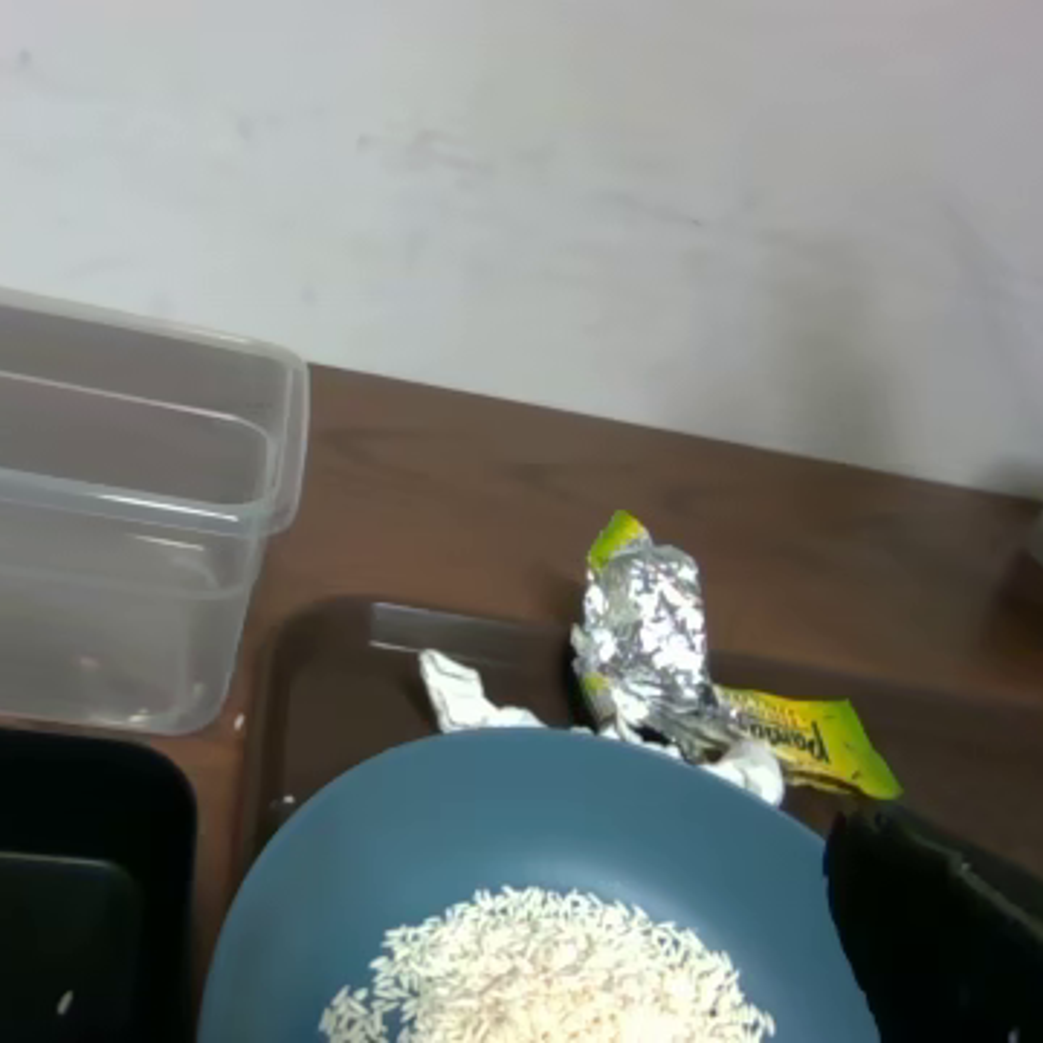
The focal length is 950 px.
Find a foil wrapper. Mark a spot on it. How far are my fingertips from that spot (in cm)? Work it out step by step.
Where the fingertips would meet: at (381, 857), depth: about 9.5 cm
Foil wrapper: at (644, 653), depth: about 36.4 cm
Forward = object depth - fingertip depth = 36.4 - 9.5 = 26.9 cm
Right of the fingertips: about 9.9 cm
Down from the fingertips: about 1.6 cm
Total distance = sqrt(forward^2 + right^2 + down^2) = sqrt(26.9^2 + 9.9^2 + 1.6^2) = 28.7 cm
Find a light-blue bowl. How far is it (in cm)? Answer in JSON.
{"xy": [488, 809], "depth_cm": 28.6}
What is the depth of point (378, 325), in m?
0.604
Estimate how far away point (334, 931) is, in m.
0.255
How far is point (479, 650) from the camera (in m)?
0.391
